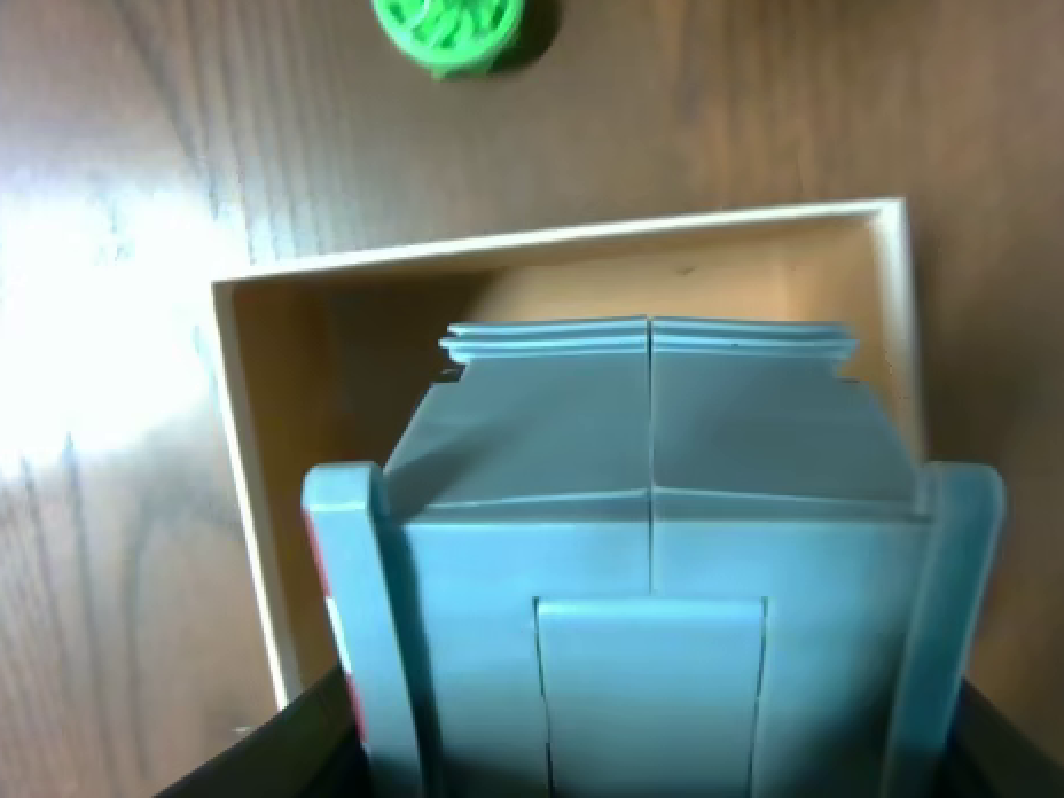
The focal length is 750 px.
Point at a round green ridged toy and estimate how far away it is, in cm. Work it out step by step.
Pixel: (448, 10)
Endpoints: (381, 25), (521, 25)
Size in pixels = 521 - 381 = 140 px
Physical size ≈ 4.7 cm
Distance from the camera = focal length × physical size / size in pixels = 750 × 4.7 / 140 = 25.2 cm
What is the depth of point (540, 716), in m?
0.07
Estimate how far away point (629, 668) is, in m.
0.07
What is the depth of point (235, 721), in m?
0.30
